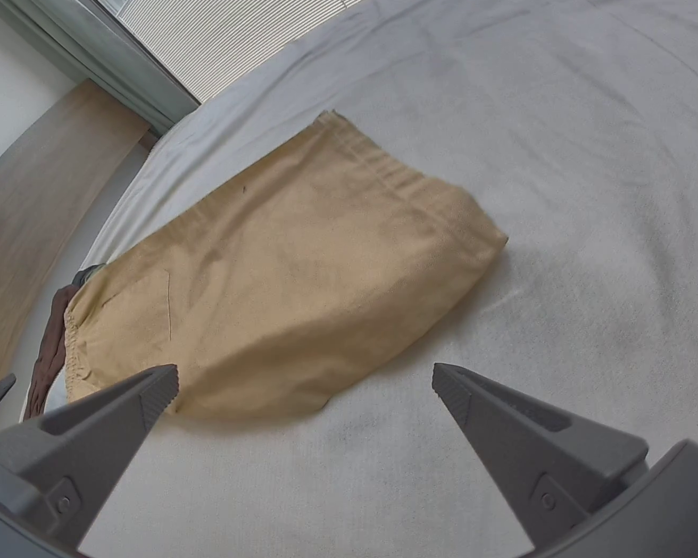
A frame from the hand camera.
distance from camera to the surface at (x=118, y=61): 625 millimeters
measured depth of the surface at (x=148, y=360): 225 millimeters
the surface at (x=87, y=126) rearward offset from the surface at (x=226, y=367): 525 millimeters
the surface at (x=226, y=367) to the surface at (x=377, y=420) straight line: 92 millimeters
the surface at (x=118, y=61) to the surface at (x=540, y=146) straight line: 1353 millimeters
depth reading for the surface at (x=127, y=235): 505 millimeters
